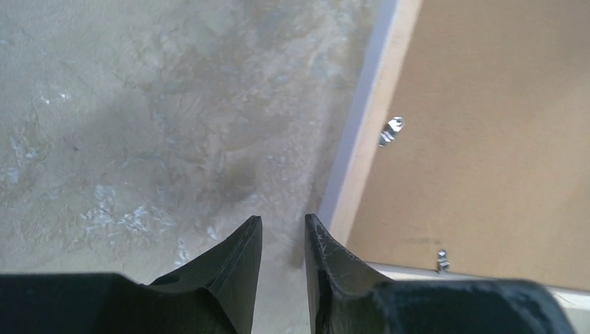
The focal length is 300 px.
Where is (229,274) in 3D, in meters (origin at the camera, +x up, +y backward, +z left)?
(-0.026, -0.075, 0.018)

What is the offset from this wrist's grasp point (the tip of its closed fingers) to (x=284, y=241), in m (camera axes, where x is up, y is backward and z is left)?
(-0.021, -0.045, 0.002)

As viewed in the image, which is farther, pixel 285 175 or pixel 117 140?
pixel 285 175

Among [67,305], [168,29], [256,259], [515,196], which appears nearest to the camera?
[67,305]

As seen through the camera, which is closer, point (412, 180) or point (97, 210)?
point (97, 210)

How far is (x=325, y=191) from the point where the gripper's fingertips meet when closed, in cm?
5.4

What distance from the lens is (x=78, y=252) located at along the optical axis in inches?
6.15

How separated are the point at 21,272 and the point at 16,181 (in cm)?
4.7

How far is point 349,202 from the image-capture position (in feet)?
0.665

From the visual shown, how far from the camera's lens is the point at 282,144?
18.0cm

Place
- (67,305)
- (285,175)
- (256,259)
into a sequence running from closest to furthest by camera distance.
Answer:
(67,305) → (256,259) → (285,175)

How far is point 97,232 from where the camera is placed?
0.515 ft

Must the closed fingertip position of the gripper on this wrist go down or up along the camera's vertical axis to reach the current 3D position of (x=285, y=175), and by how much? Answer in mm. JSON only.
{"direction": "up", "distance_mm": 22}

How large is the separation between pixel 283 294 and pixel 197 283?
0.147 m

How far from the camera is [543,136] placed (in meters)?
0.250

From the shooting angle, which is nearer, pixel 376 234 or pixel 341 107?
pixel 341 107

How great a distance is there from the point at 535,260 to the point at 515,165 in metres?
0.103

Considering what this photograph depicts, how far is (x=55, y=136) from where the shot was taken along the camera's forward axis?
14.3cm

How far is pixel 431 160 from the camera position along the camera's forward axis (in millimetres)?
218

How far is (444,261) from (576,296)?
0.555ft

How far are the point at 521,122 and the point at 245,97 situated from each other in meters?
0.221

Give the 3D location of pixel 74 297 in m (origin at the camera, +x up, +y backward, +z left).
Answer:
(-0.013, -0.031, 0.024)

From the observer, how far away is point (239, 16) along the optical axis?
0.158 metres

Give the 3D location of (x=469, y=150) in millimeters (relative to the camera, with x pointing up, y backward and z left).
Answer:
(15, -227, -130)

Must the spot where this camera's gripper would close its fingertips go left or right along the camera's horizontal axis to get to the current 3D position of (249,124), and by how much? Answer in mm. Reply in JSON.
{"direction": "left", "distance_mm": 21}

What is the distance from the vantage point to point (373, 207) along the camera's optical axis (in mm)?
210

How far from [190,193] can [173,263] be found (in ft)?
0.142
